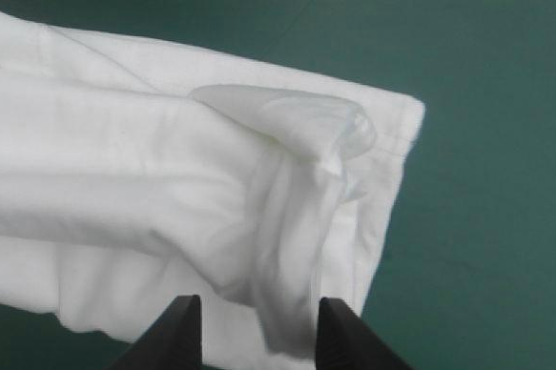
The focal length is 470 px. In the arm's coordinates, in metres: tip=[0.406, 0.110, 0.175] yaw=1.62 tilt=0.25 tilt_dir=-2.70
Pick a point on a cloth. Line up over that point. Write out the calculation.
Cloth: at (131, 172)
Going straight down, the gripper lands at: (276, 248)
Error right in the image ≈ -0.058 m
Error up in the image ≈ 0.036 m
Image right, in the arm's axes = (cos(yaw), sin(yaw)) = (cos(1.62), sin(1.62)) = (-0.049, 0.999)
Image up, in the arm's axes = (-sin(yaw), cos(yaw)) = (-0.999, -0.049)
Move = error right × image right + error up × image up = -0.058 × (-0.049, 0.999) + 0.036 × (-0.999, -0.049) = (-0.033, -0.060) m
Goal = tip + move = (0.406, 0.110) + (-0.033, -0.060) = (0.373, 0.050) m
Length of the move = √((-0.033)² + (-0.060)²) = 0.068 m
Already lined up (within 0.02 m)? 0.068 ≥ 0.02, so no
